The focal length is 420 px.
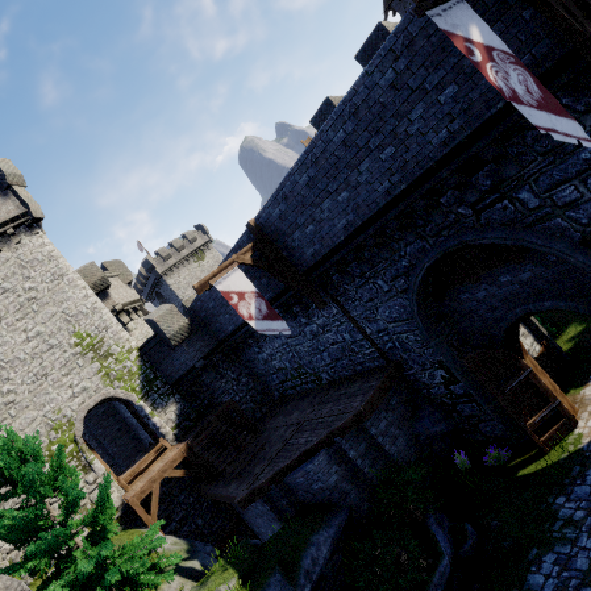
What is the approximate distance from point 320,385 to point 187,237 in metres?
46.0

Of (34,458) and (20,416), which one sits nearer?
(34,458)

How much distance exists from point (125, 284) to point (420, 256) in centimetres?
2252

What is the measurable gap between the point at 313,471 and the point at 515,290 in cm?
798

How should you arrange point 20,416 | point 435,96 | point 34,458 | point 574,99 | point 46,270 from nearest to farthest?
point 574,99 < point 435,96 < point 34,458 < point 20,416 < point 46,270

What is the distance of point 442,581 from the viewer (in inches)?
411

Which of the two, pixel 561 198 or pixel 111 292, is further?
pixel 111 292

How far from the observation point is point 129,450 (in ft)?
87.0

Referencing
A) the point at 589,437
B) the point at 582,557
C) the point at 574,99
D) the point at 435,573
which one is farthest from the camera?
the point at 589,437

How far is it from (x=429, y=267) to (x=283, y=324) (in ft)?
15.4

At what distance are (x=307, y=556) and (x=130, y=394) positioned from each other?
12533 millimetres

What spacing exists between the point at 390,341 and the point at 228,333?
9.10m

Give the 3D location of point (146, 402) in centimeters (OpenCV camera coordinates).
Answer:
(-762, 539, 2083)

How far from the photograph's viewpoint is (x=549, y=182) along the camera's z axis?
9.05 metres

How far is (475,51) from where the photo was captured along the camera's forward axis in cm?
560

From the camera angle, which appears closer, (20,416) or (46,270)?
(20,416)

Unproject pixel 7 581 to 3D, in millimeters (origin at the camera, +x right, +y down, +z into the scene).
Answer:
(-9590, 9469, 13292)

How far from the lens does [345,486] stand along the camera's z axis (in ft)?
45.1

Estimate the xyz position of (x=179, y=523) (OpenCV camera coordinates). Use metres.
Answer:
(-5.33, 10.30, 18.91)

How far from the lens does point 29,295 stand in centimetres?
1987

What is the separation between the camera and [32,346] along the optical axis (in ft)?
62.9

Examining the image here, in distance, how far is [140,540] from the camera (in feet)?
41.2

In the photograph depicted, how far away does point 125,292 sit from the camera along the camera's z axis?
27.7m
